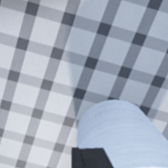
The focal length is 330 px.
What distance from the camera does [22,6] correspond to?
250 millimetres

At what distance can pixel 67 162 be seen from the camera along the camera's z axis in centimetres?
31.3

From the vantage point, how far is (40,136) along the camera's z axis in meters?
0.299

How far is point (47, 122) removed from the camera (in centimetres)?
29.4

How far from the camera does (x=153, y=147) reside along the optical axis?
0.692 ft

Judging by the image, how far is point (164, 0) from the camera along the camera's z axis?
0.260m

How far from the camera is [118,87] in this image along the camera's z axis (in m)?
0.286

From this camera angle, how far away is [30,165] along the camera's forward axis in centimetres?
31.1
